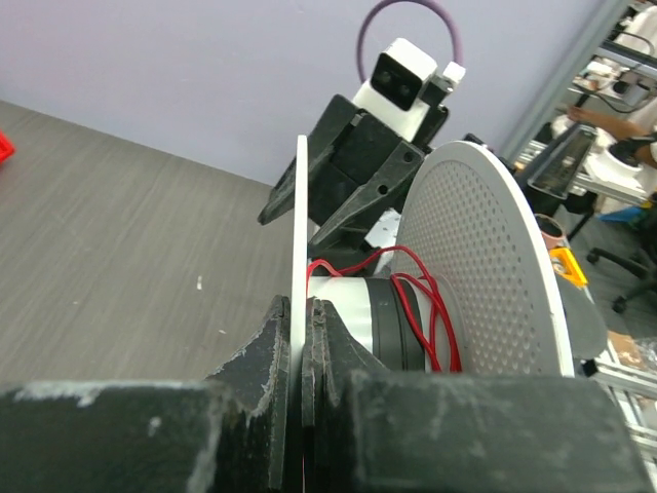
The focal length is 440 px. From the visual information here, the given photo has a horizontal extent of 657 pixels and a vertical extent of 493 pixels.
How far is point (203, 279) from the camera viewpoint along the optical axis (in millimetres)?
658

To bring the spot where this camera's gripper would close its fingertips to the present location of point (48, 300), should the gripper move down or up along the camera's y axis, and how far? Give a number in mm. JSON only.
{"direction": "down", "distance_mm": 51}

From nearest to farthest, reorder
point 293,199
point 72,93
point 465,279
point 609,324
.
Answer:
point 465,279
point 293,199
point 72,93
point 609,324

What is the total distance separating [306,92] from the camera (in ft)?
2.537

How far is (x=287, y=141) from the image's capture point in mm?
837

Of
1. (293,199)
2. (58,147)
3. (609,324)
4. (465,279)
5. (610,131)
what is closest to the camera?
(465,279)

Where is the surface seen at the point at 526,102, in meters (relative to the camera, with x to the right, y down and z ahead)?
(0.328, -0.240, 0.747)

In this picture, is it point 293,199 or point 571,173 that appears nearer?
point 293,199

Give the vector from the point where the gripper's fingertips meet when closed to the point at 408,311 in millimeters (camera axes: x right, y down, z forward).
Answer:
(39, 6, 20)

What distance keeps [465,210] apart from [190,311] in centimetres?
52.3

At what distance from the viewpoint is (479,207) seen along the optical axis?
5.88 inches

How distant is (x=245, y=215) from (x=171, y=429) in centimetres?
77.1

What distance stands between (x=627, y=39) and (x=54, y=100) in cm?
109.5

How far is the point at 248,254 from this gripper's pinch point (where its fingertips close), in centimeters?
58.6

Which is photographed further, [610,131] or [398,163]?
[610,131]

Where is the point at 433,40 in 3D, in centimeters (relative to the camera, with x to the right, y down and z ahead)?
(16.4, -32.2, 69.8)

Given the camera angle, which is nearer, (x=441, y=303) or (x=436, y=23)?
(x=441, y=303)

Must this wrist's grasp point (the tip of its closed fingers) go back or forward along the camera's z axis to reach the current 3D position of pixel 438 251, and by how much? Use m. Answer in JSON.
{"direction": "forward", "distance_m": 0.035}

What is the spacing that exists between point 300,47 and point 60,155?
0.451m

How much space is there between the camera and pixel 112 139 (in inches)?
32.26

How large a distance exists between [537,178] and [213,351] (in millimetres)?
707

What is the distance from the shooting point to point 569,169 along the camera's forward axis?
0.882 m

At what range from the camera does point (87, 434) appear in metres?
0.030

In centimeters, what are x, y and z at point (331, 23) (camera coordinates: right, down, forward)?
(0.3, -35.1, 69.6)

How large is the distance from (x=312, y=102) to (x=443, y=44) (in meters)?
0.233

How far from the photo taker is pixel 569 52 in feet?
2.259

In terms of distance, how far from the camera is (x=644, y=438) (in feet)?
2.226
